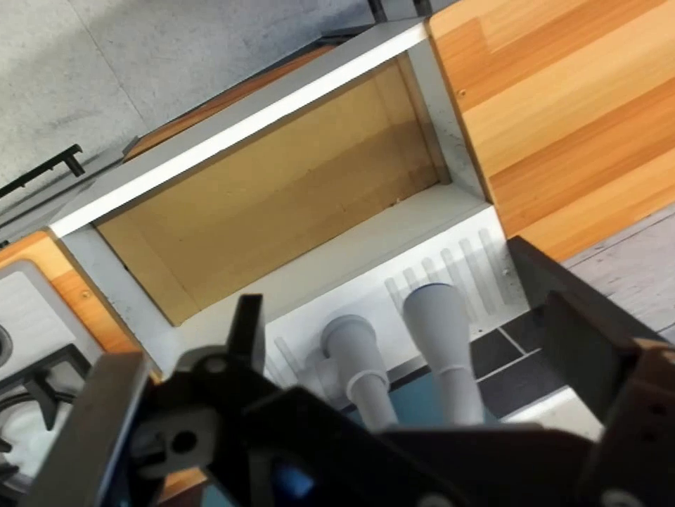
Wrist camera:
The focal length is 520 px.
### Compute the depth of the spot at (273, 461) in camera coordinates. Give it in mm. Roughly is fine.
~95 mm

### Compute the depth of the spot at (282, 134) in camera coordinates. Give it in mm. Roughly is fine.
~478 mm

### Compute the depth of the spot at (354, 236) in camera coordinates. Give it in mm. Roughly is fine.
~525 mm

